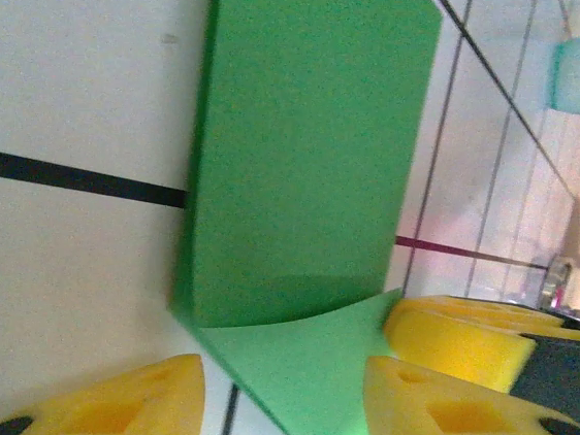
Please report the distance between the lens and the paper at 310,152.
Roughly 114 mm.
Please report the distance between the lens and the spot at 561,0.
Roughly 315 mm.
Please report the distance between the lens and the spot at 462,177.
Roughly 224 mm.
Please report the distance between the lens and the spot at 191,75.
Roughly 88 mm.
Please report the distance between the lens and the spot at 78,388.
Roughly 80 mm.
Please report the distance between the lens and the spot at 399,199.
Roughly 157 mm.
